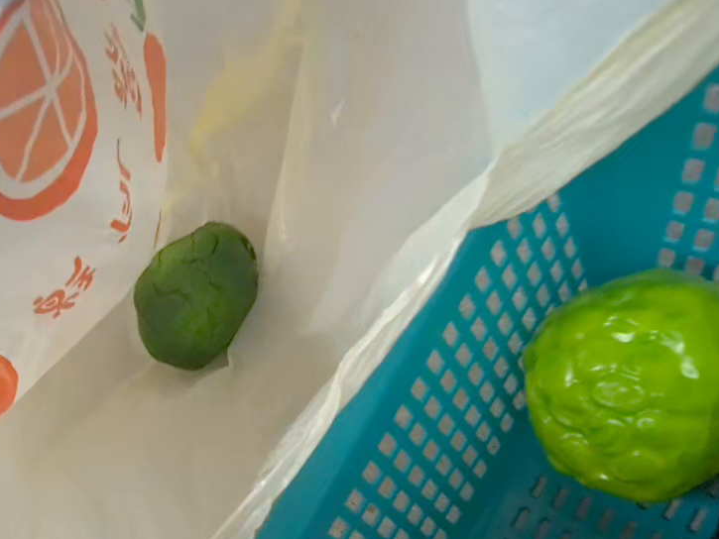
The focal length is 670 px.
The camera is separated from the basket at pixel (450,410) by 0.249 m.
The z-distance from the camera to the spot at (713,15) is 0.122 m.
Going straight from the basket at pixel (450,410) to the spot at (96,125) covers 0.150 m.
